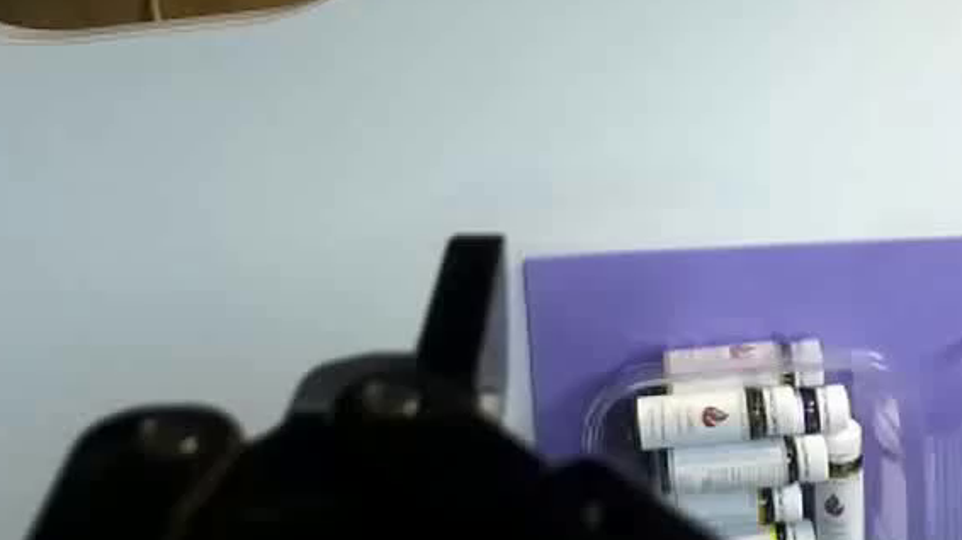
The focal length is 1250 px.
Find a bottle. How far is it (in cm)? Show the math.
Location: (723, 415)
Edge pixels: (637, 423), (848, 403)
Size in the image = √((848 - 637)² + (423 - 403)²) = 212 px
True size ≈ 10.3 cm
Depth = focal length × true size / size in the image = 1250 × 10.3 / 212 = 60.7 cm
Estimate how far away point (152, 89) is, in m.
0.57
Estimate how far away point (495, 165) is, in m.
0.58
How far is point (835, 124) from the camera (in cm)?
57.4
